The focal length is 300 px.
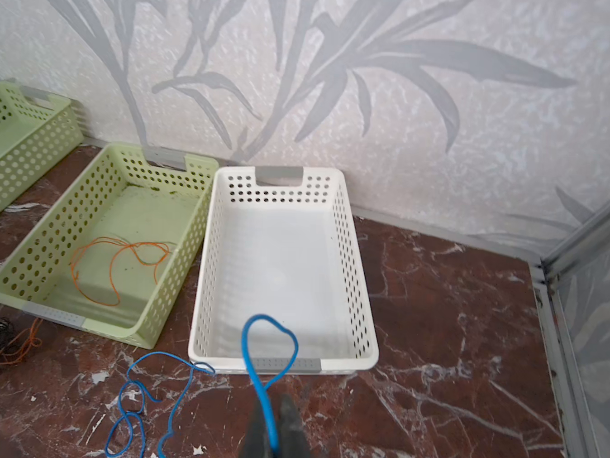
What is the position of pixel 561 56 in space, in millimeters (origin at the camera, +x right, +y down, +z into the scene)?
(286, -182, 384)

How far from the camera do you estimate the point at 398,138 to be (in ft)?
1.642

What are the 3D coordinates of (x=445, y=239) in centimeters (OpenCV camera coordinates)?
(23.8, 1.8, 55.9)

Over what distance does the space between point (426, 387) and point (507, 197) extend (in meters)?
0.310

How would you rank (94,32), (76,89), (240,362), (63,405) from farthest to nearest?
(76,89) → (94,32) → (63,405) → (240,362)

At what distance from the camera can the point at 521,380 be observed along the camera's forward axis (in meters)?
0.433

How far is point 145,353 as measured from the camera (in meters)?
0.390

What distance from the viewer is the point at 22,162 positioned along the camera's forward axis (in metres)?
0.504

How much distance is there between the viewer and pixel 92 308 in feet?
1.352

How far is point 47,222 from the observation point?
0.401 metres

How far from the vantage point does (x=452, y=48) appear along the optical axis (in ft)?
1.315

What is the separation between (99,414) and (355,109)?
52.0 cm

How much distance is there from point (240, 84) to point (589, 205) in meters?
0.556

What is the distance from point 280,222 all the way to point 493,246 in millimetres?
375

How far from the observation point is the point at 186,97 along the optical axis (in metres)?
0.533

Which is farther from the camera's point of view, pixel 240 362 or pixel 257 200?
pixel 257 200

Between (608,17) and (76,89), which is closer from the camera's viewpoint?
(608,17)
